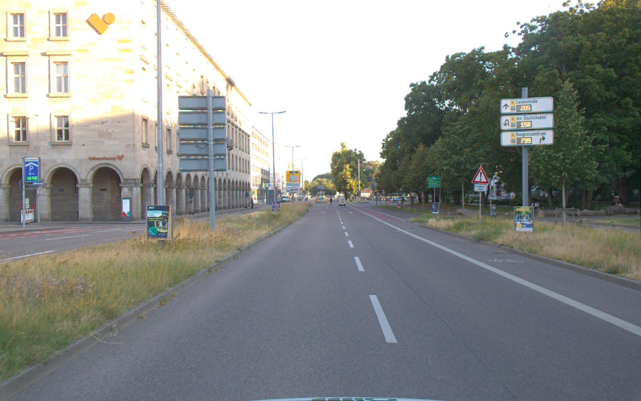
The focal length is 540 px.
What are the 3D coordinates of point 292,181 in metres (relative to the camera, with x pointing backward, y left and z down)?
(-76.19, 4.64, -2.06)

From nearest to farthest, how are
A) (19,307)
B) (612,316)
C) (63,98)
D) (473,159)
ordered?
(19,307) < (612,316) < (473,159) < (63,98)

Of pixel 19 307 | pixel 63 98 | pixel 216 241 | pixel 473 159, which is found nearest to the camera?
pixel 19 307

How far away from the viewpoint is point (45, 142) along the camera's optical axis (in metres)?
45.4

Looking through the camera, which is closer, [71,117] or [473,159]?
[473,159]

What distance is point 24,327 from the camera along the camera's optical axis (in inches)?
206

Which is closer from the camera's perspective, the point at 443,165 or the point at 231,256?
the point at 231,256

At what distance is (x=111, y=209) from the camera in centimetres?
4887

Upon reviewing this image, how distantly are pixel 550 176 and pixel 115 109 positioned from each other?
116 feet

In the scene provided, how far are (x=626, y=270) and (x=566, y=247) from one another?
297 cm

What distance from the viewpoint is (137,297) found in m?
7.26

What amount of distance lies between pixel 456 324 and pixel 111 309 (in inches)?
167

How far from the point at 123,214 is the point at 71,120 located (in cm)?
869

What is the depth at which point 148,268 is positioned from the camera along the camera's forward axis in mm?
8780

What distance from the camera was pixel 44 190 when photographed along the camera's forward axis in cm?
4543

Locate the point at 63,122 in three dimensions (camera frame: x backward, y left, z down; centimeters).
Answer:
(-4552, 2217, -603)

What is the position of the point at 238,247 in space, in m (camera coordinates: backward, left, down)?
(-15.40, 2.49, 1.36)

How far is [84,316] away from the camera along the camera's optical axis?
5.92 meters

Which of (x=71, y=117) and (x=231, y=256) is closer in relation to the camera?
(x=231, y=256)

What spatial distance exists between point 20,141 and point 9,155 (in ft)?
9.12

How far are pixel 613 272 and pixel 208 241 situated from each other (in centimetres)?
1129

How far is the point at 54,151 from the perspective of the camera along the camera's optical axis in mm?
45396

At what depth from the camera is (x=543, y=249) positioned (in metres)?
15.1
